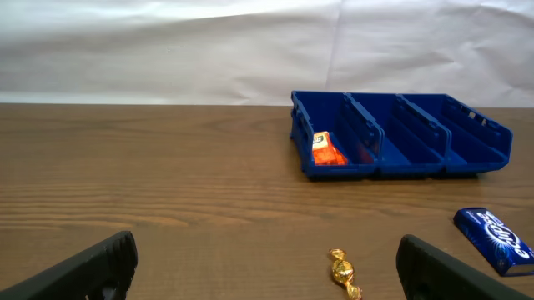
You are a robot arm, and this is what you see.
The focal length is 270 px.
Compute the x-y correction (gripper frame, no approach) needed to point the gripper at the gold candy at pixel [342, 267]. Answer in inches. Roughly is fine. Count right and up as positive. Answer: [3, -6]
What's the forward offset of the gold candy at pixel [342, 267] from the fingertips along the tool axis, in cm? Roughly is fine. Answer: 12
